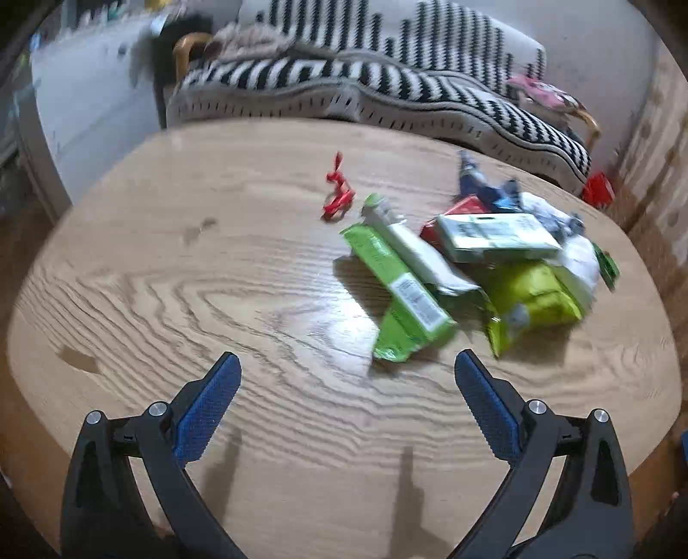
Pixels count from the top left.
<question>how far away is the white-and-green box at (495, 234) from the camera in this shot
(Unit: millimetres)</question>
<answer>184 millimetres</answer>
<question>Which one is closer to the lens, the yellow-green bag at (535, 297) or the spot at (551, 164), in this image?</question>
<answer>the yellow-green bag at (535, 297)</answer>
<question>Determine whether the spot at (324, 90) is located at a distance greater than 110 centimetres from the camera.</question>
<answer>nope</answer>
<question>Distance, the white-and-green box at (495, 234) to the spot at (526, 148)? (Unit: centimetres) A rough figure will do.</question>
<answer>81 centimetres</answer>
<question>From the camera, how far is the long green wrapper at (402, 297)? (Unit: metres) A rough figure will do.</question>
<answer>0.17 metres</answer>
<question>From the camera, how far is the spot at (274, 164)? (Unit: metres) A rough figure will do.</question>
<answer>0.30 metres</answer>
